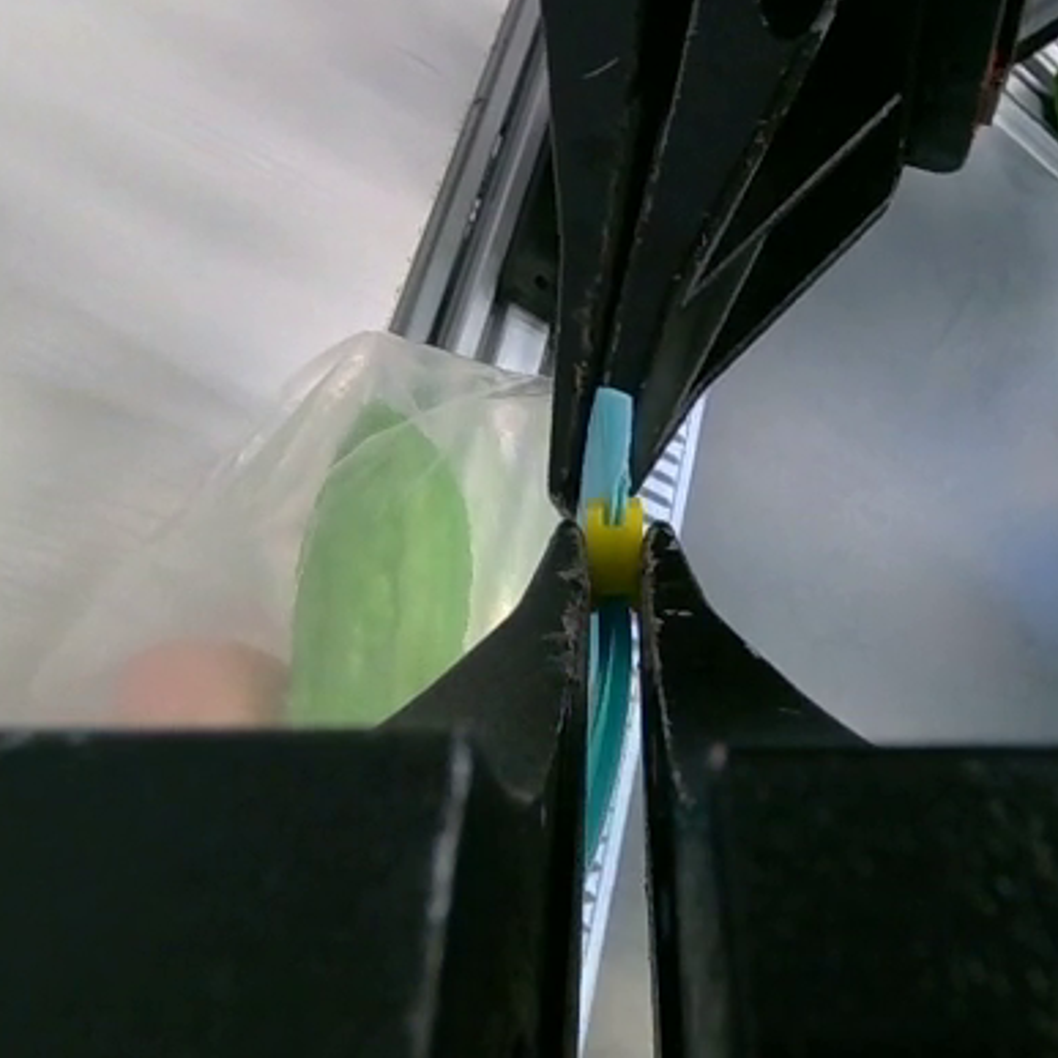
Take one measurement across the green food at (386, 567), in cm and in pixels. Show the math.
True size ~ 6.5 cm
Edge pixels: (301, 560), (472, 574)
Size in pixels = sqrt((472 - 301)**2 + (574 - 560)**2) = 172 px
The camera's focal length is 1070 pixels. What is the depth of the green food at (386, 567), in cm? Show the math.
Distance = focal length * true size / size in pixels = 1070 * 6.5 / 172 = 40.4 cm
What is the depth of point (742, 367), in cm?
54.8
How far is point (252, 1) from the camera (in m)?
0.438
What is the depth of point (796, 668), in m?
0.510
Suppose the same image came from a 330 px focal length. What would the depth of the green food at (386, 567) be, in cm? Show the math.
Distance = focal length * true size / size in pixels = 330 * 6.5 / 172 = 12.5 cm
